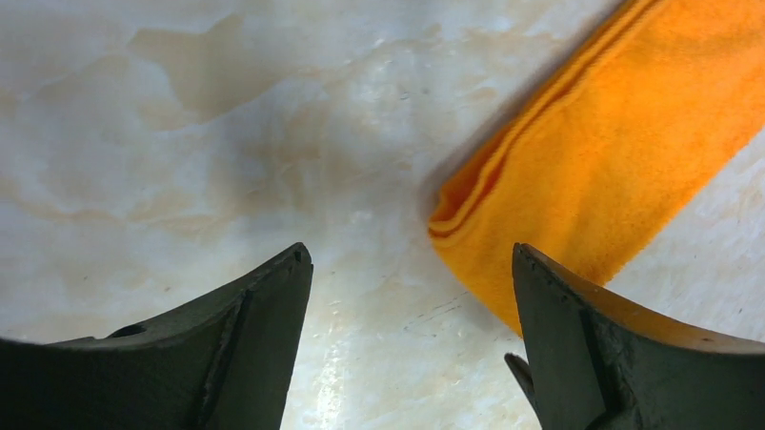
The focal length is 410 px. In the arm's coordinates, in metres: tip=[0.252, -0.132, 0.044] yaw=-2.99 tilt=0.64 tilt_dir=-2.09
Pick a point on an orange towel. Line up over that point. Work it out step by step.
Orange towel: at (685, 71)
Going straight down, the gripper lands at: (377, 218)
Gap right in the image ~ 0.161 m
Gap up in the image ~ 0.058 m
Image right, in the arm's axes = (cos(yaw), sin(yaw)) = (cos(-2.99), sin(-2.99)) = (-0.989, -0.151)
Image up, in the arm's axes = (-sin(yaw), cos(yaw)) = (0.151, -0.989)
Move = gap right * image right + gap up * image up = 0.161 * (-0.989, -0.151) + 0.058 * (0.151, -0.989) = (-0.150, -0.082) m
Target = tip + move = (0.252, -0.132) + (-0.150, -0.082) = (0.102, -0.214) m
Length of the move = sqrt((-0.150)**2 + (-0.082)**2) = 0.171 m
Lined up before the move (within 0.02 m)? 0.171 >= 0.02, so no
